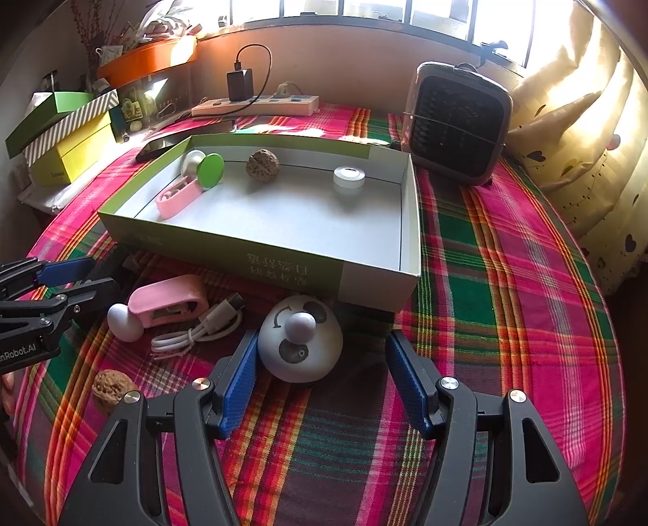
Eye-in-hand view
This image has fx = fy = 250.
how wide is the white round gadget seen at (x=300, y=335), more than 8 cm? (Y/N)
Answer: N
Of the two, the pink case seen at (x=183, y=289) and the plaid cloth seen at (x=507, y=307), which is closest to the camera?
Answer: the pink case
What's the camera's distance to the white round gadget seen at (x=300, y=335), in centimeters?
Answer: 10.6 cm
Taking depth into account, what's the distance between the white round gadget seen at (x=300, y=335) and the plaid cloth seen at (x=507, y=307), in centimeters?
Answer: 15.0 cm
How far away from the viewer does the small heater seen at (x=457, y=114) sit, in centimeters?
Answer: 19.2 cm
